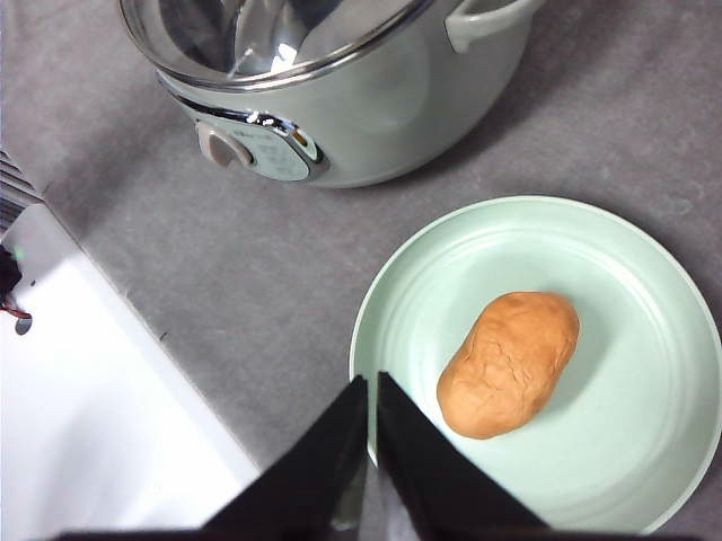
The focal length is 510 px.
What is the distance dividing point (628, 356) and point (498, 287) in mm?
82

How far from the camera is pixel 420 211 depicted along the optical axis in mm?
360

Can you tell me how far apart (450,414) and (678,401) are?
0.12 metres

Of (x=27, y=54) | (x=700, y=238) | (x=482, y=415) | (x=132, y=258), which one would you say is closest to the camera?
(x=482, y=415)

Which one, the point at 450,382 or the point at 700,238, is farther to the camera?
the point at 700,238

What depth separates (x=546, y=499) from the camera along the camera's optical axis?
0.922 feet

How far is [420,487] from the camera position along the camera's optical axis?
7.8cm

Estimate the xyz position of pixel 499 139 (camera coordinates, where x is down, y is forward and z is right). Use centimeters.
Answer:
(-9.1, 35.6, 8.9)

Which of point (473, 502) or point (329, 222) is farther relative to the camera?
point (329, 222)

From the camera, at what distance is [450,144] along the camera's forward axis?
0.33 m

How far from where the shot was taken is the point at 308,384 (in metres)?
0.35

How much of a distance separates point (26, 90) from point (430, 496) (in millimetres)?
649

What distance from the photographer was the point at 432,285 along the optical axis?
33.4cm

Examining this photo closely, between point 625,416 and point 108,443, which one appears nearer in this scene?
point 625,416

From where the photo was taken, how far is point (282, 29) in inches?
15.86

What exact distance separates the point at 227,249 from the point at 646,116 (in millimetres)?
311

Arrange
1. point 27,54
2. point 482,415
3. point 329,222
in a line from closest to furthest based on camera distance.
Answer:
point 482,415 < point 329,222 < point 27,54

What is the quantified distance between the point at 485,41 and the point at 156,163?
1.030ft

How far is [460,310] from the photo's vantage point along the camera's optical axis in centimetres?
32.6

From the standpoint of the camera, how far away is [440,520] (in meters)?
0.07

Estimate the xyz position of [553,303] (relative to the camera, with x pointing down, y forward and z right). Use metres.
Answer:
(0.018, 0.264, 0.094)

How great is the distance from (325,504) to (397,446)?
0.070ft

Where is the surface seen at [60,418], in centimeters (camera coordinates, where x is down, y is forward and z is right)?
(12.0, 41.1, -24.9)
